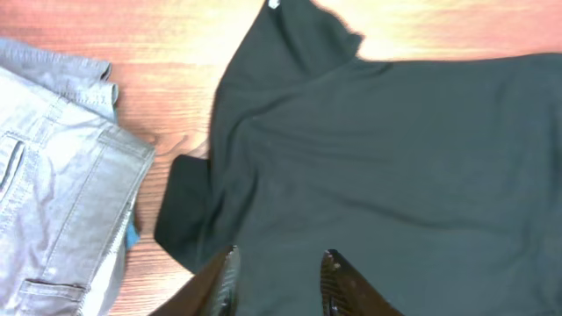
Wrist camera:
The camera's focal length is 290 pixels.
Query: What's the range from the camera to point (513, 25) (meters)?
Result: 0.436 m
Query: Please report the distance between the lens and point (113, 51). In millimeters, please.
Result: 336 mm
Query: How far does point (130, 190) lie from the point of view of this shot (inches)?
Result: 11.1 in
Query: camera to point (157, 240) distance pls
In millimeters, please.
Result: 350 mm
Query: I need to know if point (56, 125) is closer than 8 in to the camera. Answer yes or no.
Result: no
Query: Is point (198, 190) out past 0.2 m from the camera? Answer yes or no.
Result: yes
